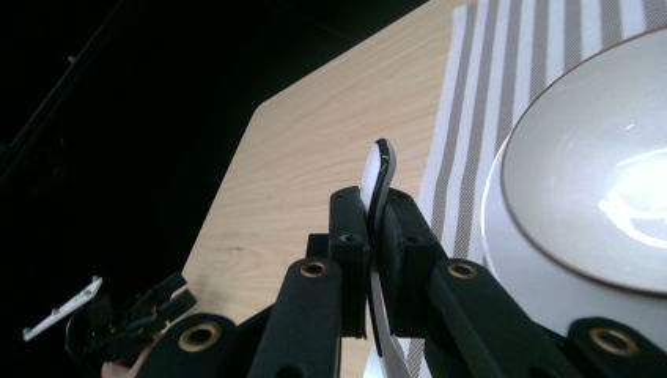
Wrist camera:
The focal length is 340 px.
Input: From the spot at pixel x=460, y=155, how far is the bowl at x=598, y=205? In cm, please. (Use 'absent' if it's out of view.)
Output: 12.4 cm
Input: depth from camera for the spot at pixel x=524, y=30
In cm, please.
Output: 29.5 cm
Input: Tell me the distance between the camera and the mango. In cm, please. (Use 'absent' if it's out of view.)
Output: absent
